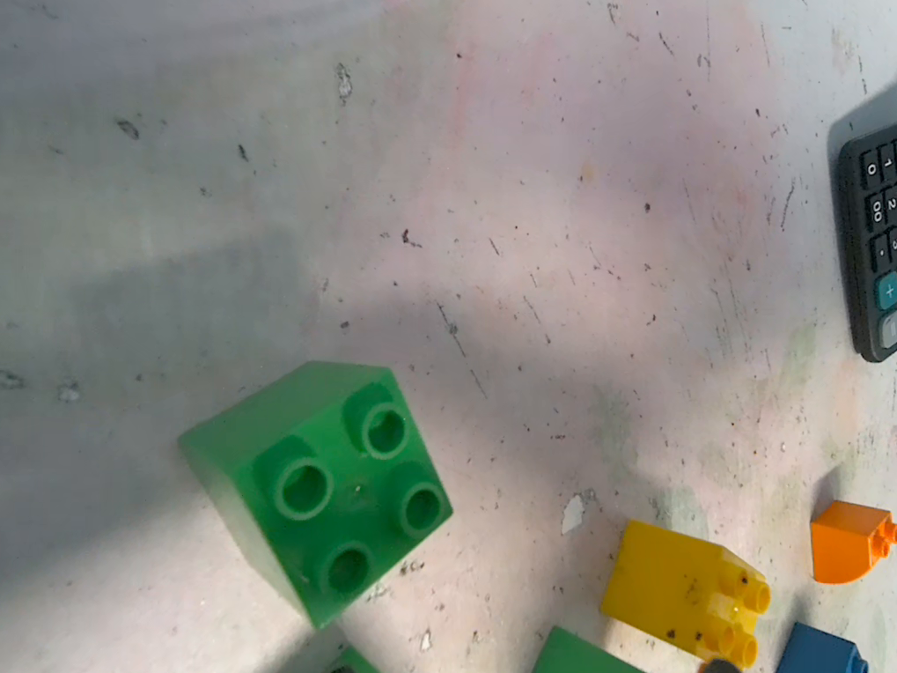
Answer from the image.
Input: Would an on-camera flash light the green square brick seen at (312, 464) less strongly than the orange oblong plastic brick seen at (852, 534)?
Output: no
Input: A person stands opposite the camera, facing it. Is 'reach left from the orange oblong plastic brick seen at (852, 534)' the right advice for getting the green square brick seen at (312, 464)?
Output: no
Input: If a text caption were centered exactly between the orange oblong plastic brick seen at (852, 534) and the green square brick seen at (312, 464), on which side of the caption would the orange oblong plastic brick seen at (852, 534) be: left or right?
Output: right
